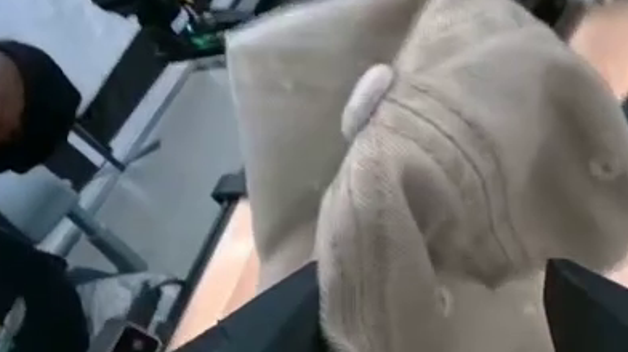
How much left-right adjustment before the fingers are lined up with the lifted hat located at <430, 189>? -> 2 mm to the left
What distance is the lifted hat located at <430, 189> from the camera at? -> around 99 mm
